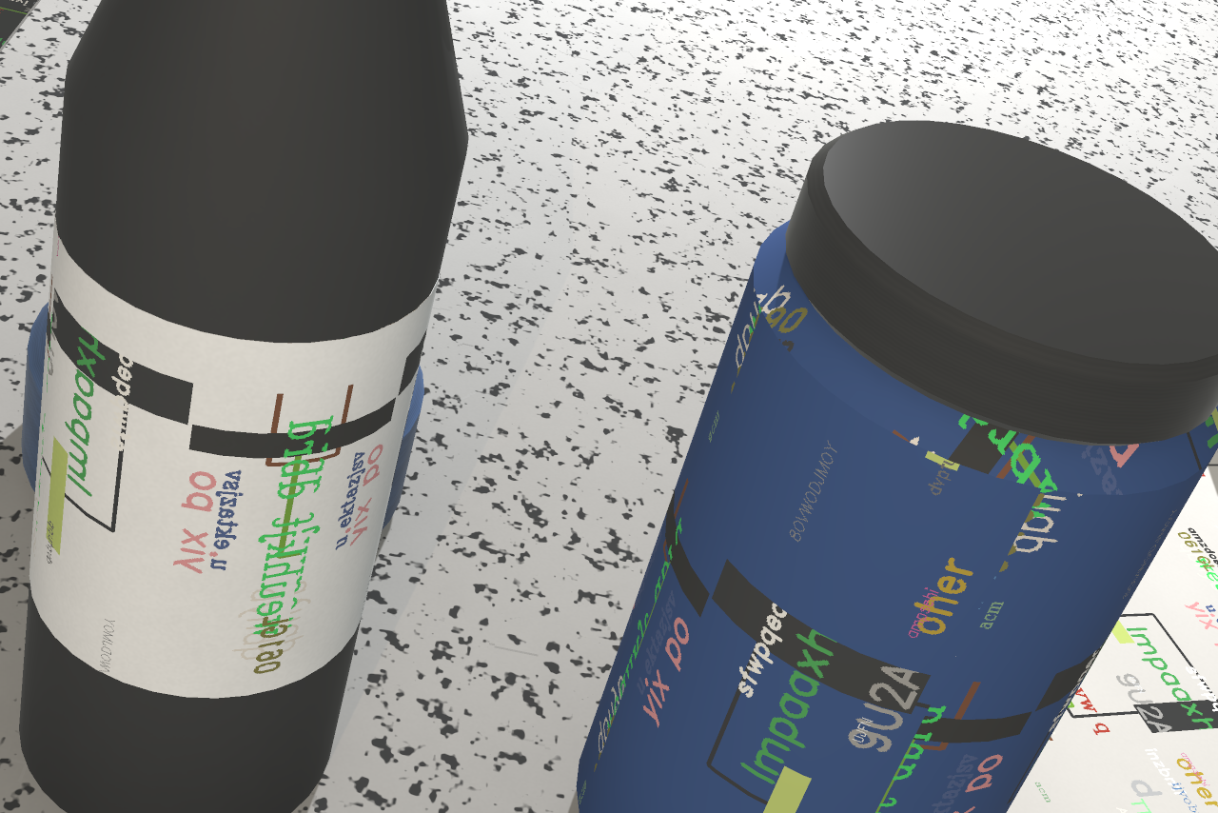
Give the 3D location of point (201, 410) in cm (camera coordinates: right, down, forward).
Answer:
(-6.1, 0.1, 25.4)

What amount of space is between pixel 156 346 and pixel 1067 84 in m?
0.569

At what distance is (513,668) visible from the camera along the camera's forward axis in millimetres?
371

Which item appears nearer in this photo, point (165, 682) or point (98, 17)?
point (98, 17)

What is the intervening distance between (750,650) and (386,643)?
114 millimetres

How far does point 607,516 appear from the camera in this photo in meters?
0.421

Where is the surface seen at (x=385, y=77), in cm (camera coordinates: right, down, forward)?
(-3.1, -4.5, 23.6)

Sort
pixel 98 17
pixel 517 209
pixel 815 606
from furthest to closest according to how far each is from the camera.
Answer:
pixel 517 209, pixel 815 606, pixel 98 17

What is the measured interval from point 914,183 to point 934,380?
1.60 inches

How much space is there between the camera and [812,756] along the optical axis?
0.282m

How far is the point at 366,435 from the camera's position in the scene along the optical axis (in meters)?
0.271

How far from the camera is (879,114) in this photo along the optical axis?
660 millimetres

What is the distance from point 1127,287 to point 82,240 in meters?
0.156

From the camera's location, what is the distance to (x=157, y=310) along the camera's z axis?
0.804 ft

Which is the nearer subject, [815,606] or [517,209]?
[815,606]

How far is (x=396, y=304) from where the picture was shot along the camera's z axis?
257mm

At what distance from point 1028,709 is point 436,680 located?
0.441 ft

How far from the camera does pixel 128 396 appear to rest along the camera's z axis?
255 mm

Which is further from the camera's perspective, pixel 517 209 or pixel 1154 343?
pixel 517 209

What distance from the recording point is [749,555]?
27.4cm

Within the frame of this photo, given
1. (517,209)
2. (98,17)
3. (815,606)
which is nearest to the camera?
(98,17)

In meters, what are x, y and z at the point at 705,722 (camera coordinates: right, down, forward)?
(0.017, 0.054, 0.292)

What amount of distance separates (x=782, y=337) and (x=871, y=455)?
23 mm
